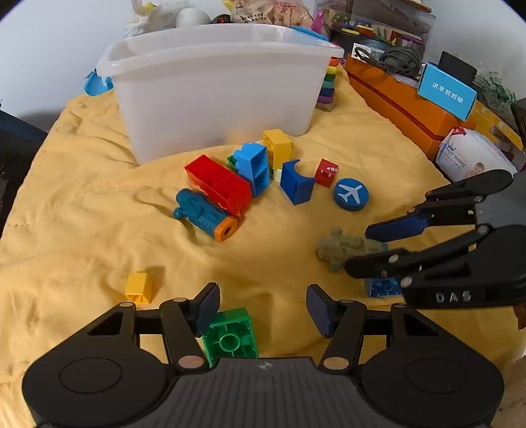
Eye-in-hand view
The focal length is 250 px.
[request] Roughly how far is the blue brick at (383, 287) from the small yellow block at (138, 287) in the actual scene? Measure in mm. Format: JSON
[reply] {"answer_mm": 176}
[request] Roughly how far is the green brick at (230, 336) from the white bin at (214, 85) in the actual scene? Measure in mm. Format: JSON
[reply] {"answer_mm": 214}
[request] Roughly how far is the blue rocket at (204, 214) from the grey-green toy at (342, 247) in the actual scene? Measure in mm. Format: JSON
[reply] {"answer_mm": 112}
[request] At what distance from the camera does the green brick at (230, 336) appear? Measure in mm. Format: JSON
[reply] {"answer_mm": 129}
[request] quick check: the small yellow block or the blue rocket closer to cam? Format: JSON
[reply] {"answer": "small yellow block"}
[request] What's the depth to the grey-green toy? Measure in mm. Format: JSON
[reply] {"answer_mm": 184}
